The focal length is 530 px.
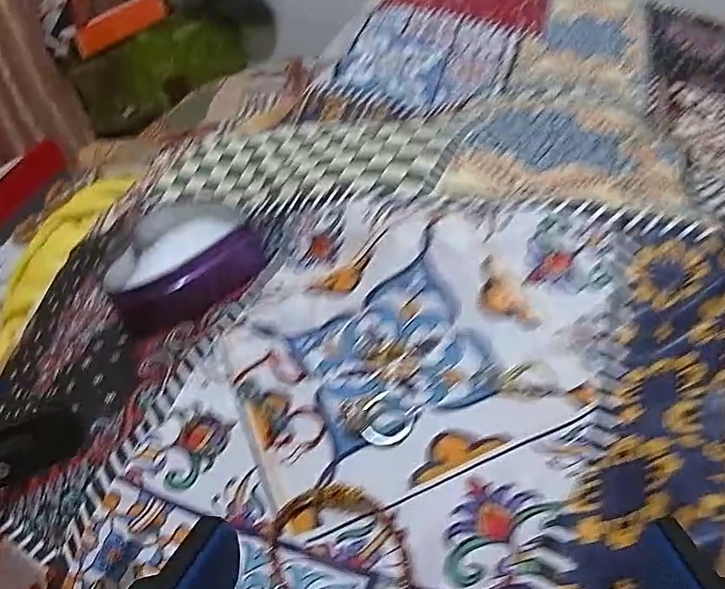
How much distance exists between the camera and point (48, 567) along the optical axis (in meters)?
0.187

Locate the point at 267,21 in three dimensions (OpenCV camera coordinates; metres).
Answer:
(-0.358, -0.976, 1.695)

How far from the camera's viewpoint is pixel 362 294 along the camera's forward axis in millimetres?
284

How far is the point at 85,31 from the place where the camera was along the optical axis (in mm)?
1302

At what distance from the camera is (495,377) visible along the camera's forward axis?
0.234 meters

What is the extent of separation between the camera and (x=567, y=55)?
23.73 inches

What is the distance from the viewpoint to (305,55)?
1.753m

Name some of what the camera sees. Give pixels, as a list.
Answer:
- bangle (336, 566)
- smaller silvery ring (387, 422)

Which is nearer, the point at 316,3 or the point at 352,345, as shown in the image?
the point at 352,345

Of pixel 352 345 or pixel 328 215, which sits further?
pixel 328 215

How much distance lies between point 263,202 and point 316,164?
4.6 cm

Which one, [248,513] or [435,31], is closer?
[248,513]

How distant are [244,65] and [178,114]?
77.0cm

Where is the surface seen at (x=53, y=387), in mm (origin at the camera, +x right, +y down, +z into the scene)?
(-194, 48, 288)

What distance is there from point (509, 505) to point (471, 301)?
10.8 cm

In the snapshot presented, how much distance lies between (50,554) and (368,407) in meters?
0.167

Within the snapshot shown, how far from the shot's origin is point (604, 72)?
1.852ft

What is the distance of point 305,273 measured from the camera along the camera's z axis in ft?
1.026
